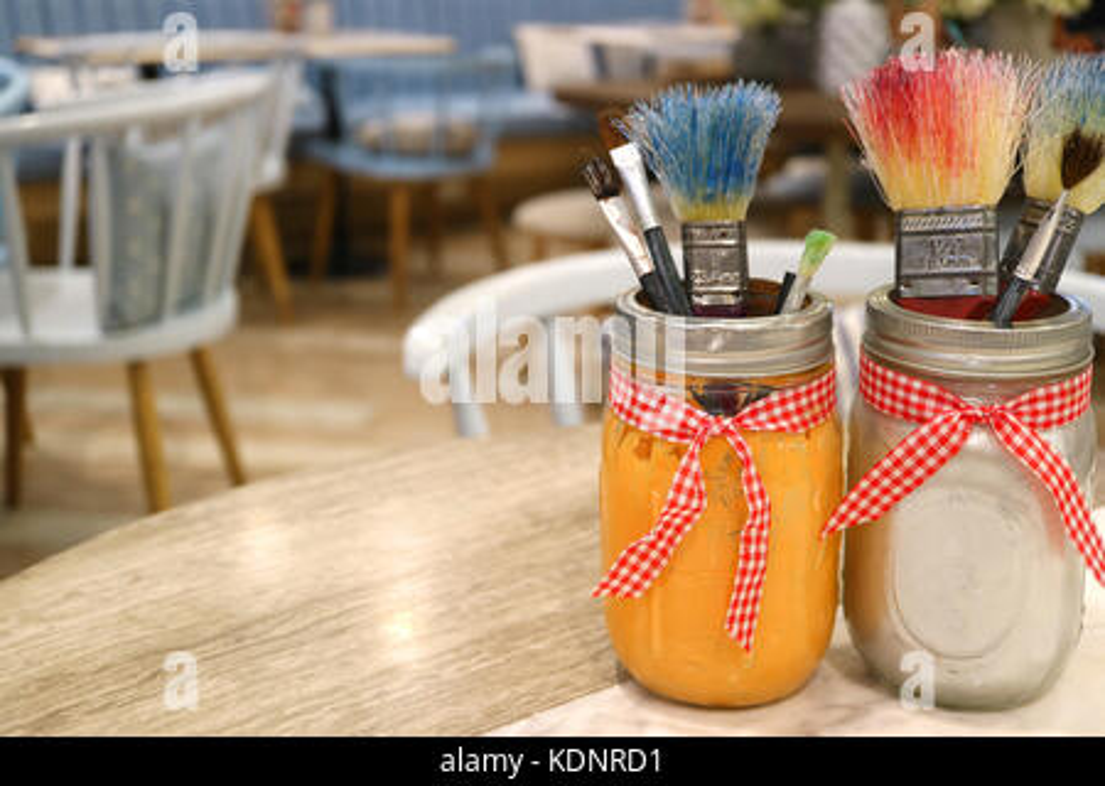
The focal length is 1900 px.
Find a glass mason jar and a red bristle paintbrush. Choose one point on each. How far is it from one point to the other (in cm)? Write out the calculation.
Glass mason jar: at (708, 553), depth ≈ 63.6 cm
Red bristle paintbrush: at (944, 168), depth ≈ 61.0 cm
Offset across the image ≈ 14.6 cm
Depth offset = 63.6 - 61.0 = 2.6 cm
Straight-line distance = √(offset across the image² + depth offset²) = √(14.6² + 2.6²) = 14.8 cm
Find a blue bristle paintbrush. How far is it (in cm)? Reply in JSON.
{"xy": [708, 180], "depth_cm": 62.1}
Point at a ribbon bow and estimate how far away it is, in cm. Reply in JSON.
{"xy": [693, 485], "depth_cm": 62.2}
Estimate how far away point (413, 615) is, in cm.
74.5
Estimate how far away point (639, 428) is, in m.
0.636
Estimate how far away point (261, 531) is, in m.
0.834
